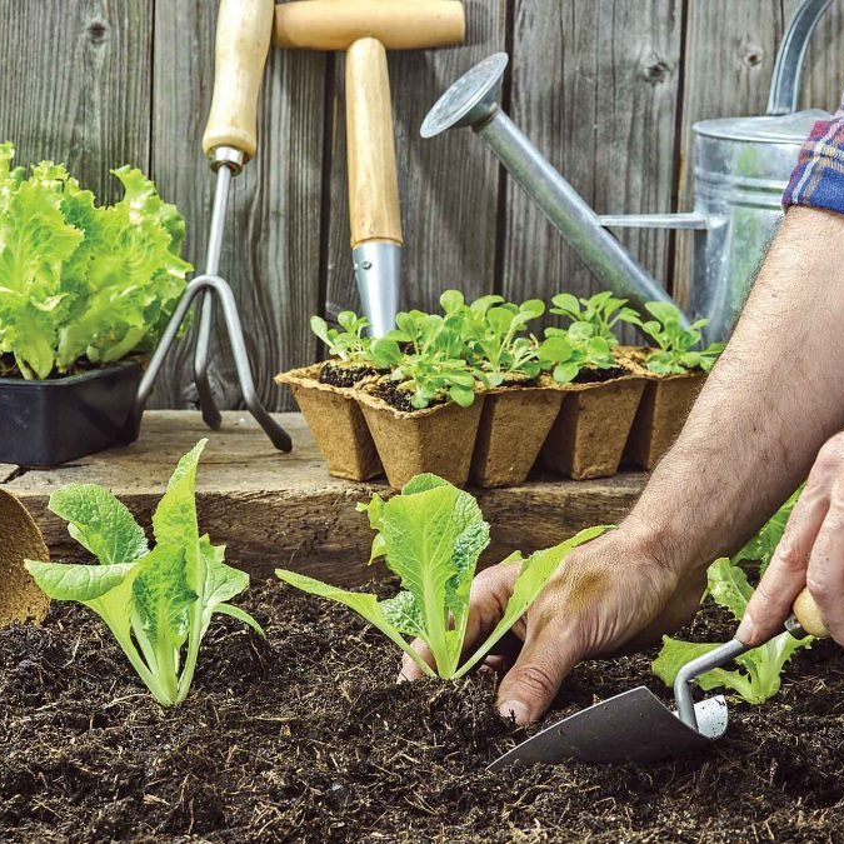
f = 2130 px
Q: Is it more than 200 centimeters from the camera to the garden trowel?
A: No.
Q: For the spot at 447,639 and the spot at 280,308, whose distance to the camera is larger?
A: The spot at 280,308.
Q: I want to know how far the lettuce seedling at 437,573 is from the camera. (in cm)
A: Around 103.3 centimeters.
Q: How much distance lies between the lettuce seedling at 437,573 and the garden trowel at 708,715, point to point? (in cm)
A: Around 14.7 centimeters.
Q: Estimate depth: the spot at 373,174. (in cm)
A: Around 137.2 centimeters.
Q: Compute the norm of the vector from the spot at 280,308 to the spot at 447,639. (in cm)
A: Around 53.0 centimeters.
